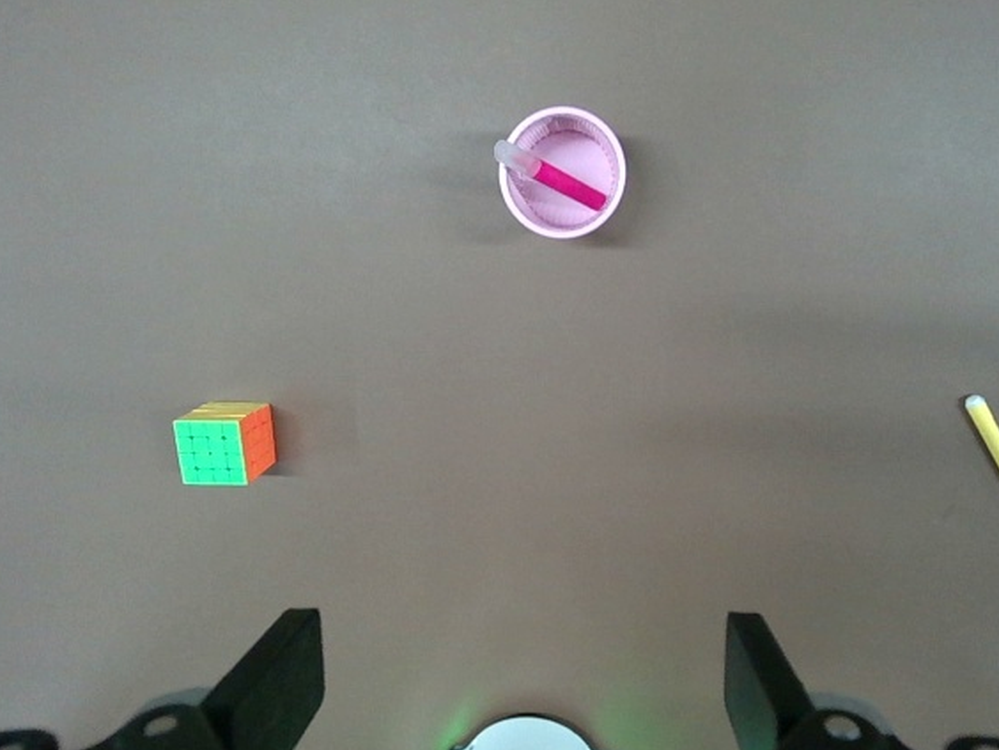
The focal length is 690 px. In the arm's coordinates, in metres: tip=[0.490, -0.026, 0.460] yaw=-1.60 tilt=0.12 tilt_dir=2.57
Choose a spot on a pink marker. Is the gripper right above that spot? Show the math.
Pink marker: at (519, 160)
Going straight down, the gripper lands at: (587, 363)
Gap right in the picture ≈ -0.041 m
Gap up in the picture ≈ 0.161 m
Picture right, in the arm's axes = (cos(yaw), sin(yaw)) = (cos(-1.60), sin(-1.60)) = (-0.029, -1.000)
Picture up, in the arm's axes = (-sin(yaw), cos(yaw)) = (1.000, -0.029)
Move = gap right × picture right + gap up × picture up = -0.041 × (-0.029, -1.000) + 0.161 × (1.000, -0.029) = (0.162, 0.036) m
New position = tip + move = (0.490, -0.026) + (0.162, 0.036) = (0.652, 0.010) m
Length of the move = √(0.162² + 0.036²) = 0.166 m
Lined up (within 0.02 m)? 0.166 ≥ 0.02, so no
